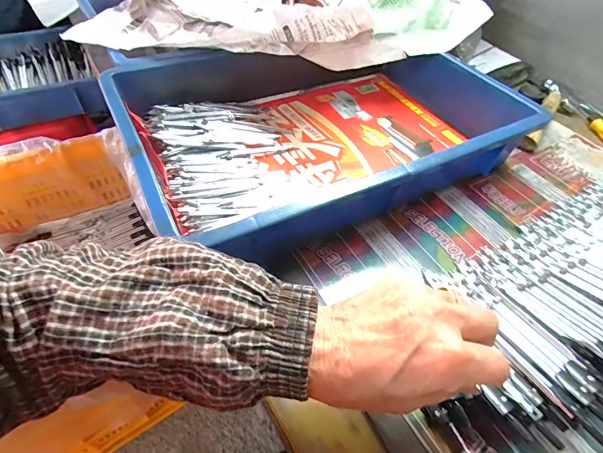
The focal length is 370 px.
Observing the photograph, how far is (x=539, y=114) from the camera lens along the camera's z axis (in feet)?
1.30

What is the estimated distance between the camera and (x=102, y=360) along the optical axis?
0.19m

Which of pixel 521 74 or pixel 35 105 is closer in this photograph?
pixel 521 74

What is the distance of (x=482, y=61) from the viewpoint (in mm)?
584

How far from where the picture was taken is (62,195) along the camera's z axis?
671mm

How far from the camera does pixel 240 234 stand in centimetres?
27.4

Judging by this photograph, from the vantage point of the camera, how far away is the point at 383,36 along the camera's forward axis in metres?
0.47

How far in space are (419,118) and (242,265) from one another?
1.291ft

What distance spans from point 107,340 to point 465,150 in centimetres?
33.6

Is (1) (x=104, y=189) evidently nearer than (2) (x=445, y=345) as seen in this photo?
No

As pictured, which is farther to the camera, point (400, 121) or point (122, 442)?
point (122, 442)

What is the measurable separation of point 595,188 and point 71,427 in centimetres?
75.7

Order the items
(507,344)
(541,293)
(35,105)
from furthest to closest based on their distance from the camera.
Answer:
1. (35,105)
2. (541,293)
3. (507,344)

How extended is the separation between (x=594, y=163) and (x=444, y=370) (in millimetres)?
459

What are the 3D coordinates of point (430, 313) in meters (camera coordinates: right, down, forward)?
(0.066, 0.044, 0.187)

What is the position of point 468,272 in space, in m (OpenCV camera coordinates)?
(0.158, 0.043, 0.347)

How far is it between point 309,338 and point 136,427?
0.78m

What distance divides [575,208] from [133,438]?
2.979 ft

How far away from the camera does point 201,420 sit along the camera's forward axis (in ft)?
2.77

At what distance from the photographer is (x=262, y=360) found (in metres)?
0.19

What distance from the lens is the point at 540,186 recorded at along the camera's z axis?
446mm

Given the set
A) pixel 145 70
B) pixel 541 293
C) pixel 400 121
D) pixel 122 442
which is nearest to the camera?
pixel 541 293

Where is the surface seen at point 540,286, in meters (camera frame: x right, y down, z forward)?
(0.205, 0.051, 0.315)
